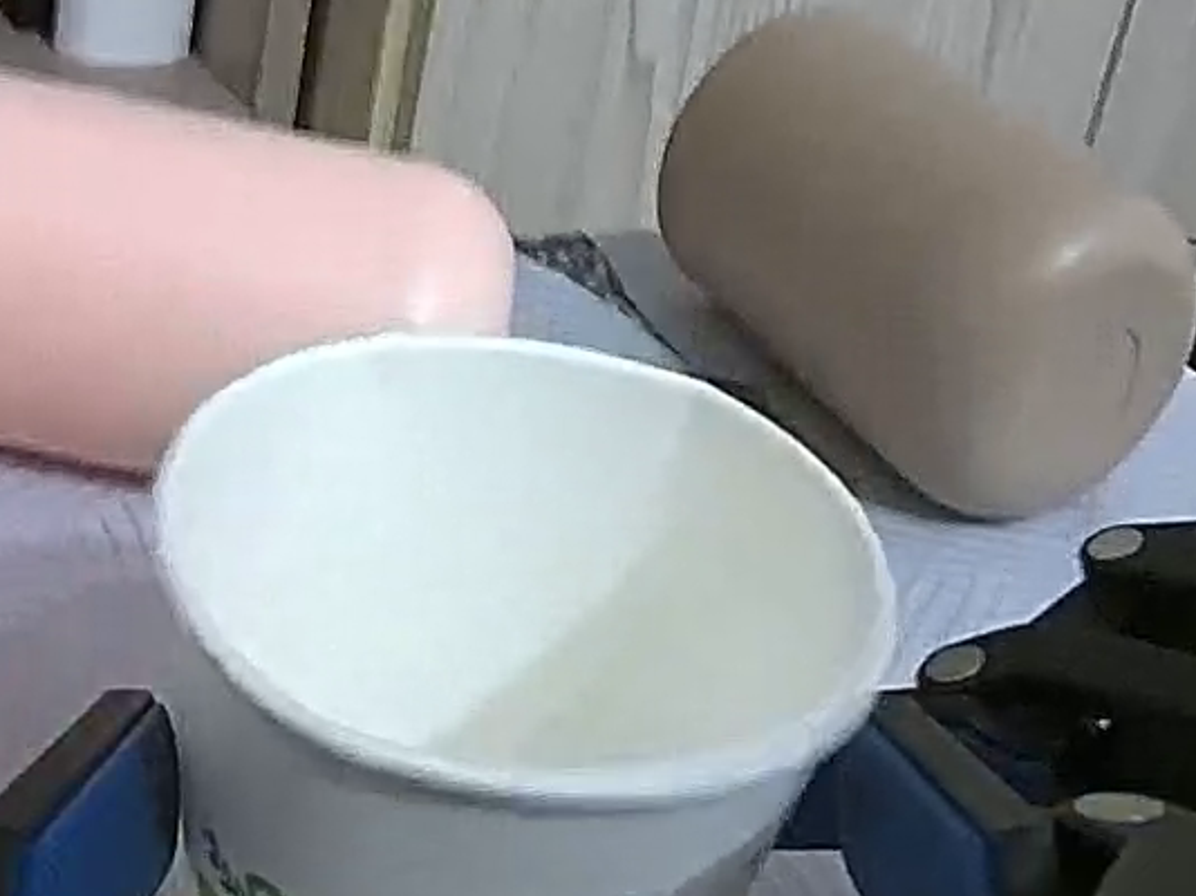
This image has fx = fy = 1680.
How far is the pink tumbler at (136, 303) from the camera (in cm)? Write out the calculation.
Actual size ≈ 6.5 cm
Endpoints: (108, 475), (169, 104)
Apparent size = √((169 - 108)² + (475 - 104)²) = 376 px
Distance from the camera = focal length · actual size / apparent size = 1680 · 6.5 / 376 = 29.0 cm
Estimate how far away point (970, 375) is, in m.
0.312
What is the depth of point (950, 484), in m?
0.327
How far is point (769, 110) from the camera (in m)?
0.357
